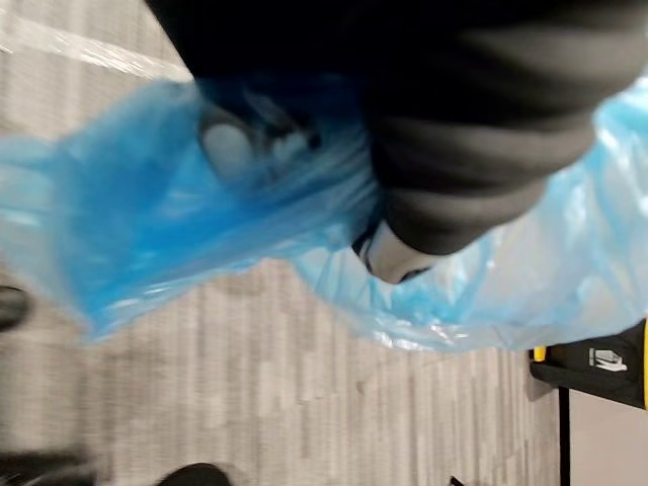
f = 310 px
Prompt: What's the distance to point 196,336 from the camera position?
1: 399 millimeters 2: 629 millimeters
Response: 2

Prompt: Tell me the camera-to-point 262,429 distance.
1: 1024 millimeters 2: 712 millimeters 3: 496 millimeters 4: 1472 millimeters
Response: 2

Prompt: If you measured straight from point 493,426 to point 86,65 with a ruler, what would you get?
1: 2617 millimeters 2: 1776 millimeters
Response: 2

